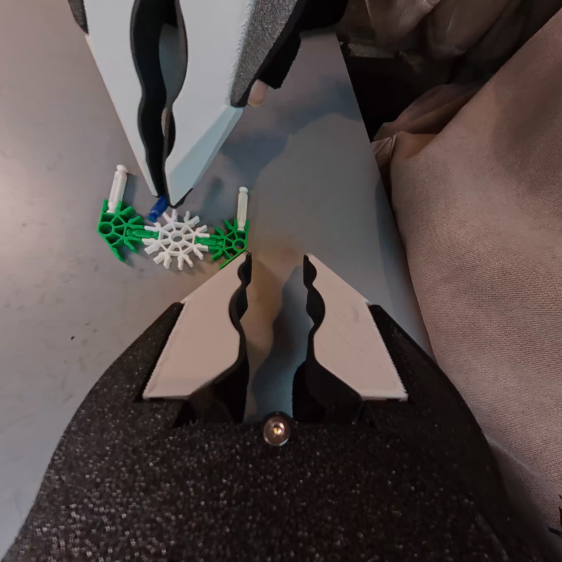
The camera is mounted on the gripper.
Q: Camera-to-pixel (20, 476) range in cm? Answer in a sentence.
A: Looking through the camera, pixel (20, 476) is about 10.6 cm away.
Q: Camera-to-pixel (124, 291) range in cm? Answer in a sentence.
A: Looking through the camera, pixel (124, 291) is about 13.5 cm away.
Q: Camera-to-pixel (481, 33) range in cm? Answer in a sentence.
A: Looking through the camera, pixel (481, 33) is about 22.9 cm away.
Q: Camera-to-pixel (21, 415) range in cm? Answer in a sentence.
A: Looking through the camera, pixel (21, 415) is about 11.2 cm away.
